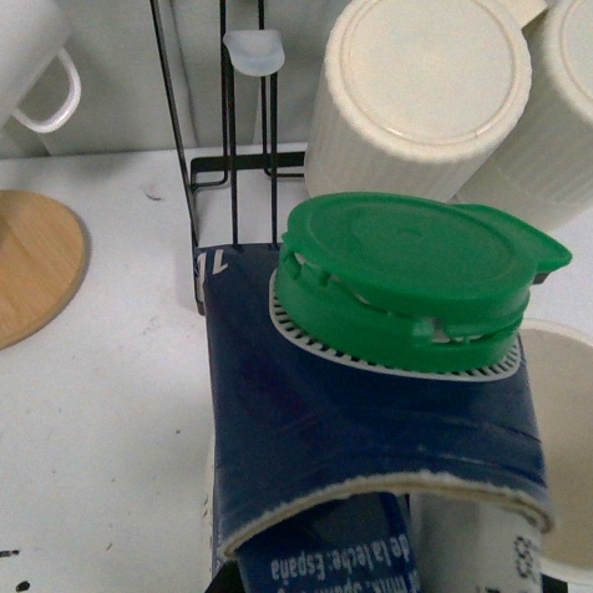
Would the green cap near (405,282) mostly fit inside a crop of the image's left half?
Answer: no
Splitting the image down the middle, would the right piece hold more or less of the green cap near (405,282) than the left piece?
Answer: more
